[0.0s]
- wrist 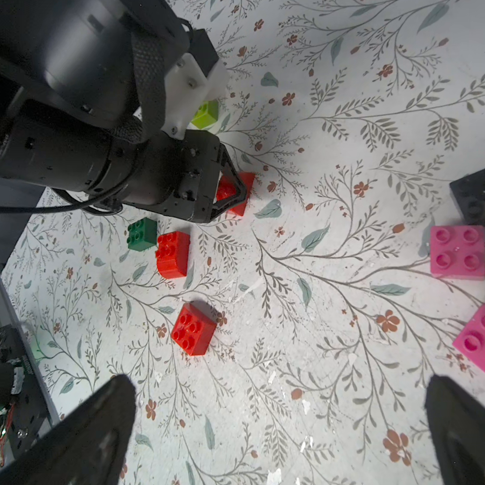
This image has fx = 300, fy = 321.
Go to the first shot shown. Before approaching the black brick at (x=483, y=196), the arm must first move 0.133 m to the right and 0.012 m up.
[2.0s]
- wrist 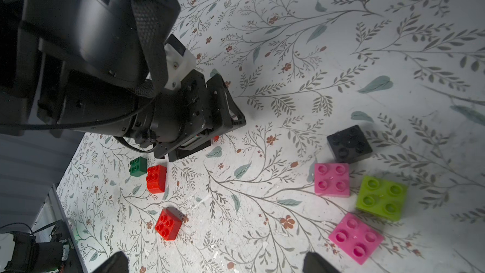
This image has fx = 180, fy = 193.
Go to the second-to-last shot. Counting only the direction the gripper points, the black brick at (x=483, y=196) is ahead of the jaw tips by 0.127 m.
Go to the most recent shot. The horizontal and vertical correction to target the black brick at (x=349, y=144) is 0.140 m to the right and 0.014 m up.
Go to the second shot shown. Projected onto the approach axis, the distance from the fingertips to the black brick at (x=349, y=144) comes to 0.120 m.
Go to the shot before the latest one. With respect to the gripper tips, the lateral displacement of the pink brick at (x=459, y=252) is 0.116 m to the right.
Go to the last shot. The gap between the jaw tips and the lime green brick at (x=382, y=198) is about 0.170 m.
